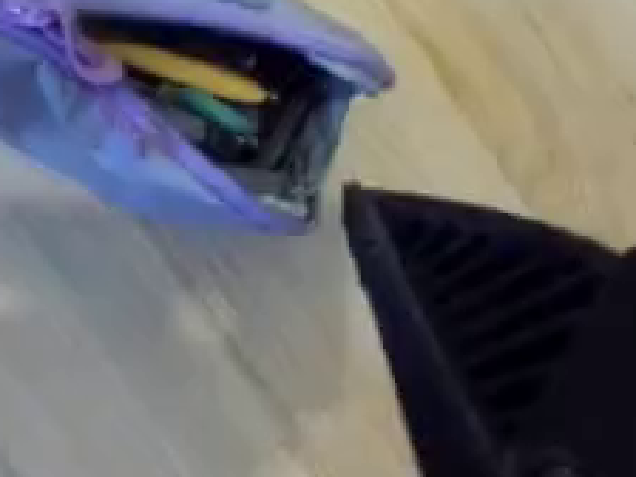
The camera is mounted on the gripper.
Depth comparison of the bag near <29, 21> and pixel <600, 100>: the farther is pixel <600, 100>.
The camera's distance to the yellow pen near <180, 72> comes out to 358 millimetres.
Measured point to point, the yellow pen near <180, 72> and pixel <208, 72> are 11 millimetres apart.
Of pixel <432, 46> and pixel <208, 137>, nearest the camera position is pixel <208, 137>.
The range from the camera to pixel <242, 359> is 428 millimetres.
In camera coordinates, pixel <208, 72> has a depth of 364 millimetres.
